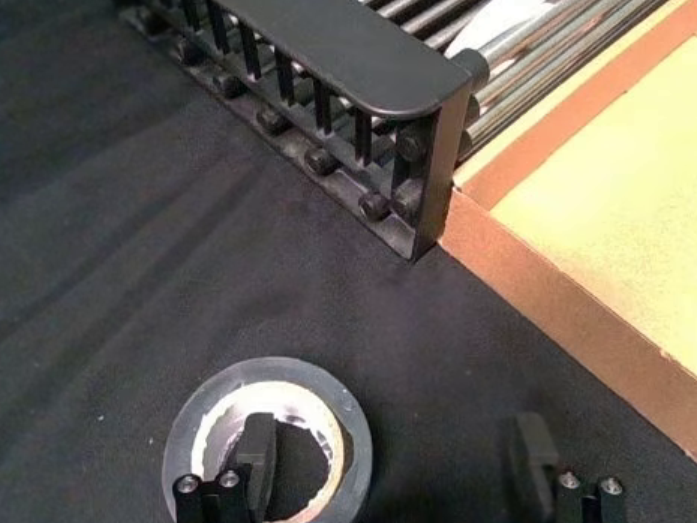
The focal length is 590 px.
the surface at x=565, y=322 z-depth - 7.8 in
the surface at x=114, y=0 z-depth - 12.2 in
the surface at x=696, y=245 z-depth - 9.0 in
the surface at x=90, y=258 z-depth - 9.2 in
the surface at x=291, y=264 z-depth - 9.1 in
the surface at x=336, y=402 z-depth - 6.9 in
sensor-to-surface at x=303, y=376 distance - 7.1 in
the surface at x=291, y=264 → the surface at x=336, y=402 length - 2.8 in
